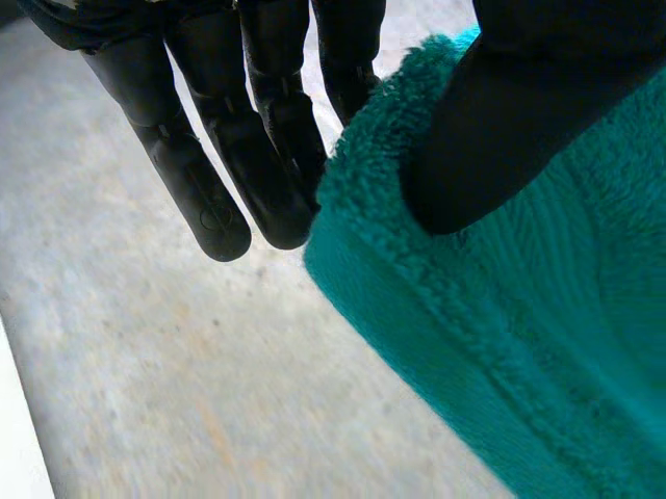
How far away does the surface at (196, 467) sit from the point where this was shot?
About 54.9 cm.
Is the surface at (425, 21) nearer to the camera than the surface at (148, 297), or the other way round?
Pretty sure it's the surface at (148, 297).
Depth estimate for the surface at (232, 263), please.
I'd say 68.1 cm.
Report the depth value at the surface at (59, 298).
Roughly 68.6 cm.
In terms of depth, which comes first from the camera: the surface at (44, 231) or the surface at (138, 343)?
The surface at (138, 343) is closer to the camera.
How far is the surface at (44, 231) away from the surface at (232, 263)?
Somewhere around 38.1 cm.
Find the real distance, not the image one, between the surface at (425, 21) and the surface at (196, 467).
Roughly 95.1 cm.
